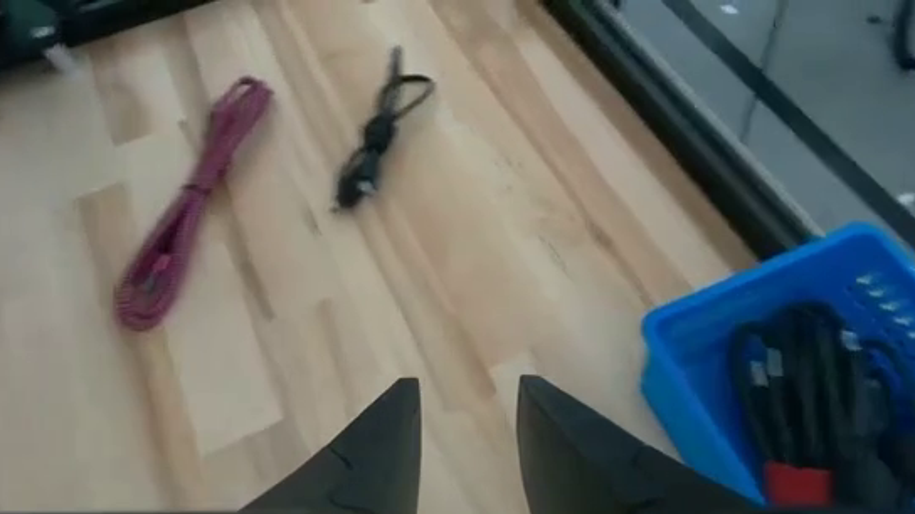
**Question:** In order to align with the blue basket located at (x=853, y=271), should the arm translate left or right?
**Answer:** right

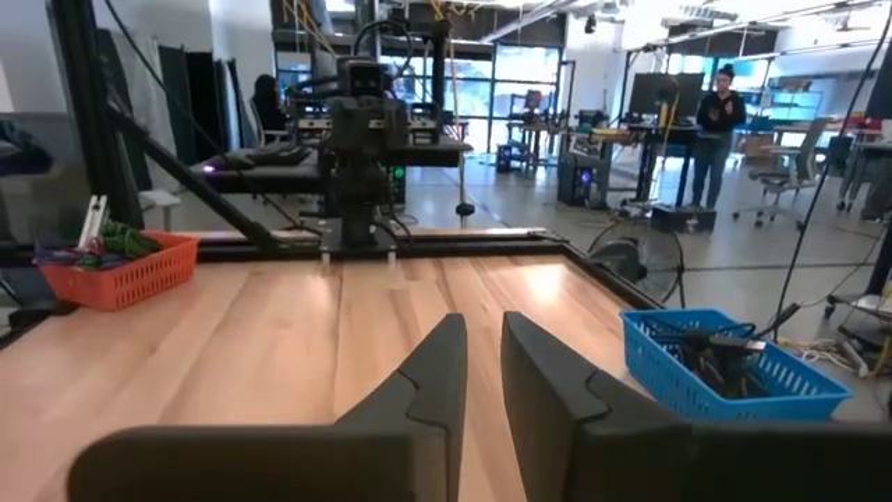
**Question:** In order to align with the blue basket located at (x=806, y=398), should the arm translate left or right?
**Answer:** right

